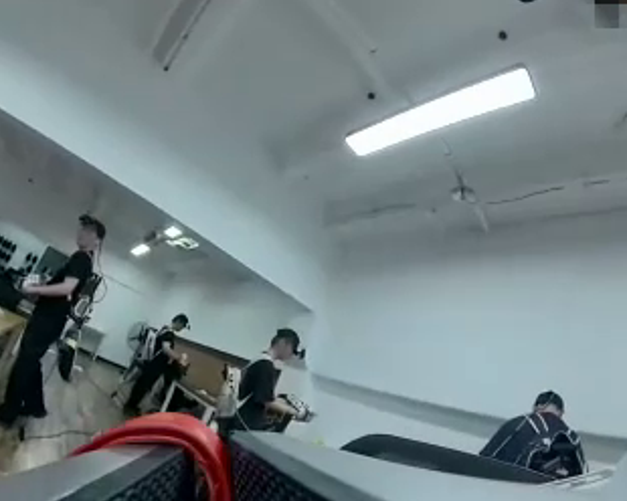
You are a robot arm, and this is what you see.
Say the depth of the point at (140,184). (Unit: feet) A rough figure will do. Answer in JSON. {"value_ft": 7}
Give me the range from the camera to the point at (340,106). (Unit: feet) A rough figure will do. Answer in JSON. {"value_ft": 9}
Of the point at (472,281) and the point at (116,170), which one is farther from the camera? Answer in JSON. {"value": "point at (472,281)"}
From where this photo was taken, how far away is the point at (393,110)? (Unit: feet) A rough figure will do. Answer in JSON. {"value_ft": 9}
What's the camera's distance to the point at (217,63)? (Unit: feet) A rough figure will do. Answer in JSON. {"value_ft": 8}
